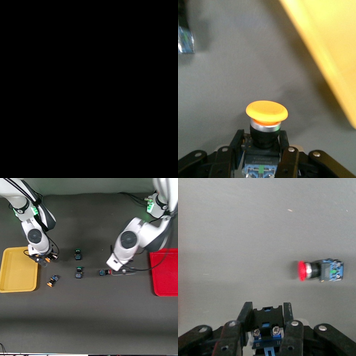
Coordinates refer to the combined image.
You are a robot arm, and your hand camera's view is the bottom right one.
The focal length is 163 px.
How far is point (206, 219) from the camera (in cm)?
30.2
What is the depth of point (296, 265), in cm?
32.0
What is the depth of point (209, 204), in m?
0.295
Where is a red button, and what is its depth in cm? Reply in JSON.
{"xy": [321, 271], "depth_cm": 29.1}
